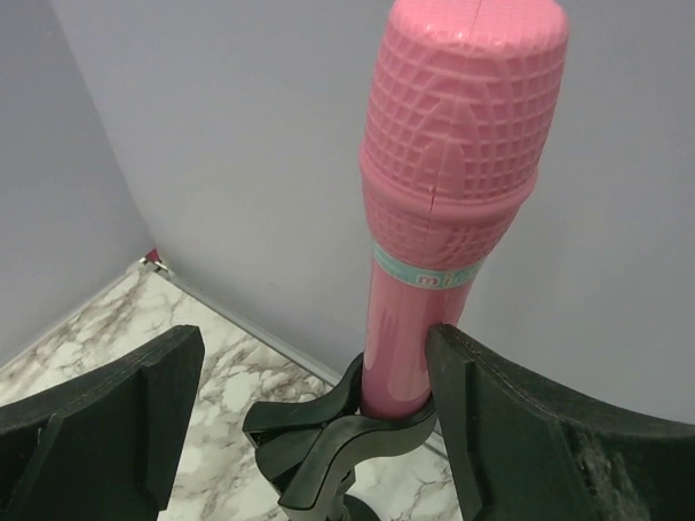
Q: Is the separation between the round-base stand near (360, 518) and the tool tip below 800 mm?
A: Yes
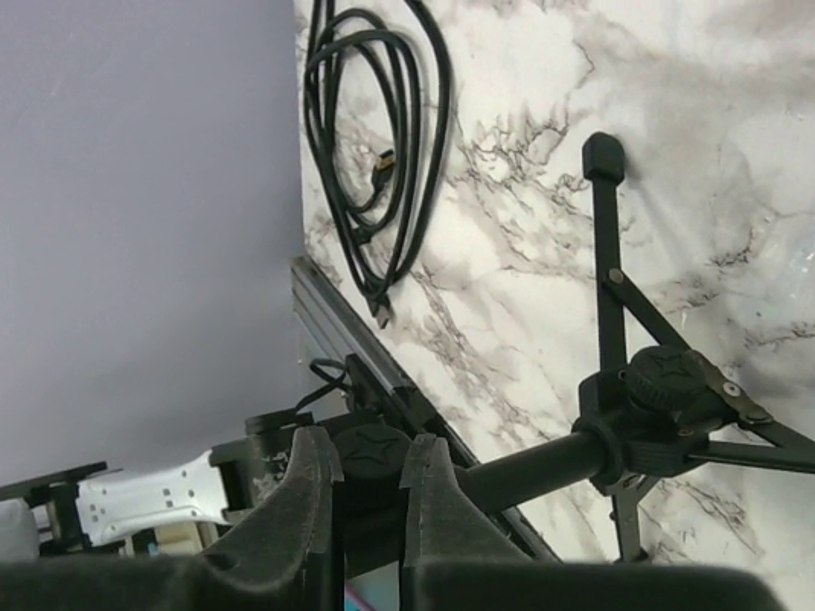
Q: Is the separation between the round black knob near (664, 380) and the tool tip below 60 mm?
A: No
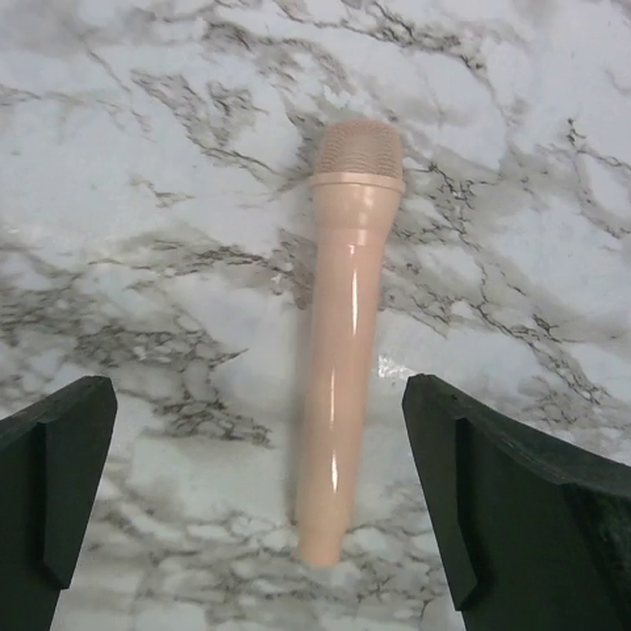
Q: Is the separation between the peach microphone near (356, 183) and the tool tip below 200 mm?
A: Yes
